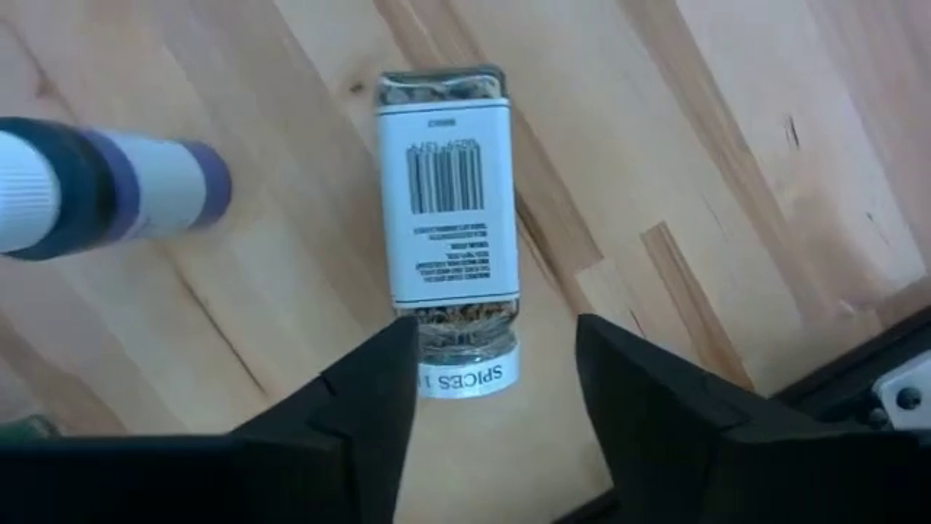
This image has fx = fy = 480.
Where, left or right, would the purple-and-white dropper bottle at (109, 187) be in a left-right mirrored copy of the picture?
Right.
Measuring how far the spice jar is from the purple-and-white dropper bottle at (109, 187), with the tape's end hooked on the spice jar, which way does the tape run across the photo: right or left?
Left.
